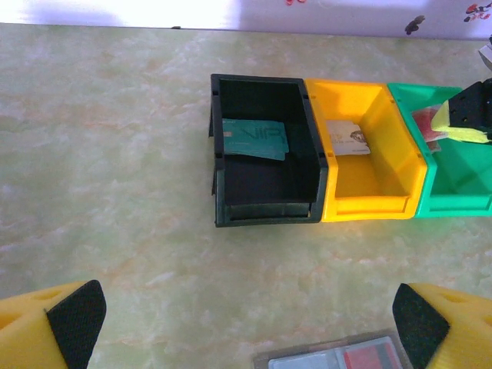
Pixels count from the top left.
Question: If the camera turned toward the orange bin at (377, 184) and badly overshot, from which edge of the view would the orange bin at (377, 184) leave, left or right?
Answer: Left.

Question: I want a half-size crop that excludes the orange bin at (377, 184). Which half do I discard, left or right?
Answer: Right.

